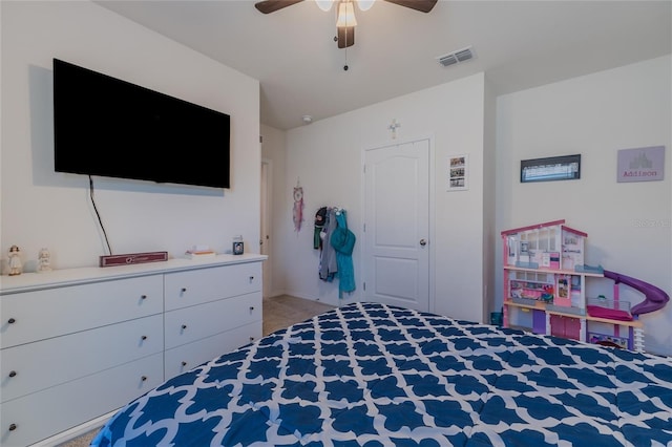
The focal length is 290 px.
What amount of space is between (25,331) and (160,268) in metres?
0.65

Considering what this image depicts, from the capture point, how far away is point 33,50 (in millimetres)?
1771

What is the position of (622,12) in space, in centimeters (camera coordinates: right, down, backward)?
(199, -147, -203)

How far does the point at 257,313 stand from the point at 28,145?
6.20 ft

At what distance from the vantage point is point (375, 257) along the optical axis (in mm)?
3711

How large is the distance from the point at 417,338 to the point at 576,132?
2.92 meters

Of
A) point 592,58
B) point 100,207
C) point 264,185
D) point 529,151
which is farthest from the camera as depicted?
point 264,185

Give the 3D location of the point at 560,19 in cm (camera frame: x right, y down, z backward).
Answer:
(162, -148, -210)

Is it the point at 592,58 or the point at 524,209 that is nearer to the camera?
the point at 592,58

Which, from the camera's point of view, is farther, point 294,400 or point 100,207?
point 100,207

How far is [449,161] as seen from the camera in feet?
10.1

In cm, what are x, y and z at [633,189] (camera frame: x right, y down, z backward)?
(276, -32, -270)

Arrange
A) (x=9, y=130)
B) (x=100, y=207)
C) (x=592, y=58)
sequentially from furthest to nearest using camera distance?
(x=592, y=58) → (x=100, y=207) → (x=9, y=130)

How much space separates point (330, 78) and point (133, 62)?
1681mm

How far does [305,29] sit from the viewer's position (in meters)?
2.23

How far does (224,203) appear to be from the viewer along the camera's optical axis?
2.80m

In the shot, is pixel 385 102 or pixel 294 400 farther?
pixel 385 102

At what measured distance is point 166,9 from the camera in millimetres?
2057

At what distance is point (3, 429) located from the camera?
1388 mm

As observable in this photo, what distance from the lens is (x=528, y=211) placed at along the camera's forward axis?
3205mm

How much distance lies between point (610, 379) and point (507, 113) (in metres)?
3.00

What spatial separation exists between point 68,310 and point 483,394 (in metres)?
2.03

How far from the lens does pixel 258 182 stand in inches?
122
